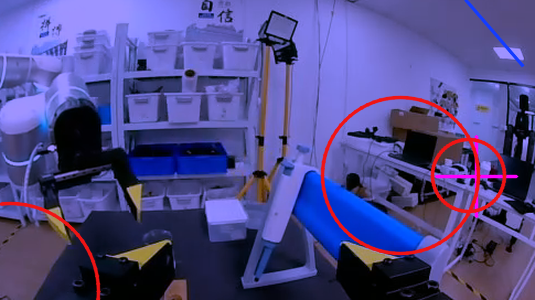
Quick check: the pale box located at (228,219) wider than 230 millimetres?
no

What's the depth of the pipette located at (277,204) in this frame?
Estimated at 316 millimetres.

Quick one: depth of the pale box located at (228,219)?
Roughly 586 millimetres from the viewpoint.

